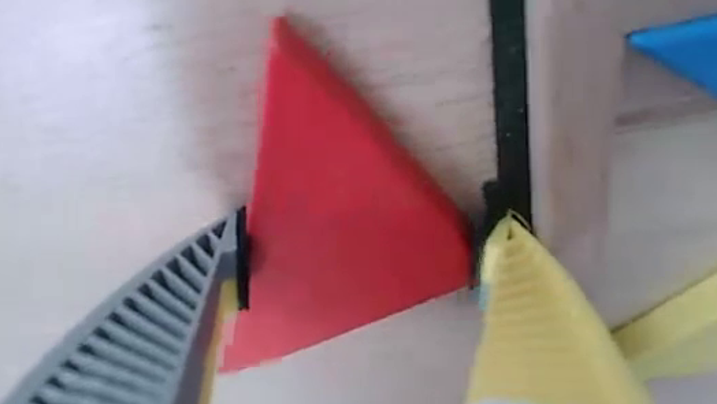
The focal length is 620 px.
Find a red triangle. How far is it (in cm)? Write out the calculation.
Position in the image: (331, 204)
Endpoints: (252, 194), (471, 227)
Size in the image = √((471 - 252)² + (227 - 194)²) = 221 px
Physical size ≈ 4.3 cm
Distance = focal length × physical size / size in the image = 620 × 4.3 / 221 = 12.1 cm
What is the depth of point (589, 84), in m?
0.090
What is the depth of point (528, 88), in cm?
9.6
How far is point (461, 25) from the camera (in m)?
0.090
